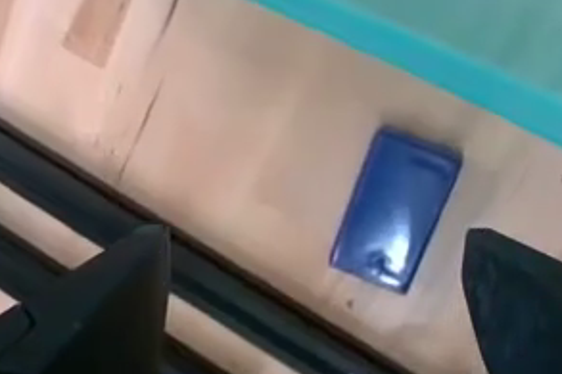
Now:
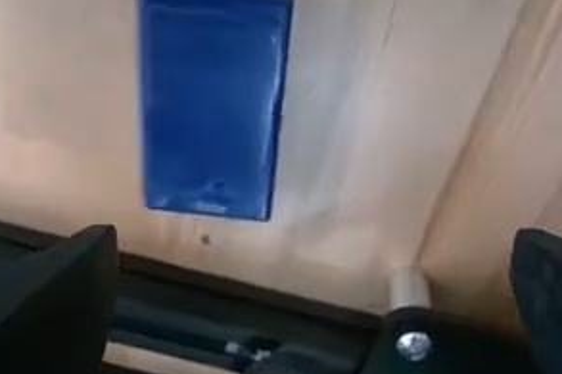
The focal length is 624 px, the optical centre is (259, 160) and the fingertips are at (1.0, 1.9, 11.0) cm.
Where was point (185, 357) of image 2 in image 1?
out of view
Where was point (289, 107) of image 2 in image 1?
[437, 227]
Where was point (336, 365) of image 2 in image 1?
out of view
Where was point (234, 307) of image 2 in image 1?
[356, 355]
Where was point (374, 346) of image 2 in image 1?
out of view
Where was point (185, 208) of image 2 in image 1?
[353, 270]
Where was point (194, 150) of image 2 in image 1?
[375, 233]
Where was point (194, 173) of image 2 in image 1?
[369, 248]
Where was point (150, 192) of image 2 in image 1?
[335, 253]
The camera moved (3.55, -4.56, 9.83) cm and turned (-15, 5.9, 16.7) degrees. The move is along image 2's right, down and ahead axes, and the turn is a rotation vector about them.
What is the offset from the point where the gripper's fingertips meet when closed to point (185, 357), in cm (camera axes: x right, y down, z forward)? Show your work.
Match in image 1: out of view, so can't triangulate
Depth by eye ~ 20.0 cm
Right of the camera = (x - centre x) * depth / focal length = (185 - 259) * 20.0 / 624 = -2.4 cm
Down from the camera = (y - centre y) * depth / focal length = (357 - 160) * 20.0 / 624 = 6.3 cm
Offset = (right, down, depth) - fingertips = (-2.4, 6.3, 20.0) - (1.0, 1.9, 11.0) = (-3.4, 4.4, 9.0) cm
Between the fingers? no
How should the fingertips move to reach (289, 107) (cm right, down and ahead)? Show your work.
Match in image 1: (437, 227)
Lens distortion: small
With the camera's turn undone = (437, 227) rotated by (15, -5.9, -16.7) degrees = (360, 20)
Disparity in y = 20 - 107 = -87 px
Pixels from centre = 20 - 160 = -140 px
Depth = (focal length * move down - pixels from centre * move ahead) / disparity = (624 * (-4.56) - (-140) * 9.83) / (-87) = (-2845.44 - (-1376.2)) / (-87) = -1469.24 / (-87) = 16.9 cm
Right of the camera = (x - centre x) * depth / focal length = (289 - 259) * 16.9 / 624 = 0.8 cm
Down from the camera = (y - centre y) * depth / focal length = (107 - 160) * 16.9 / 624 = -1.4 cm
Offset = (right, down, depth) - fingertips = (0.8, -1.4, 16.9) - (1.0, 1.9, 11.0) = (-0.2, -3.3, 5.9) cm
Between the fingers? no
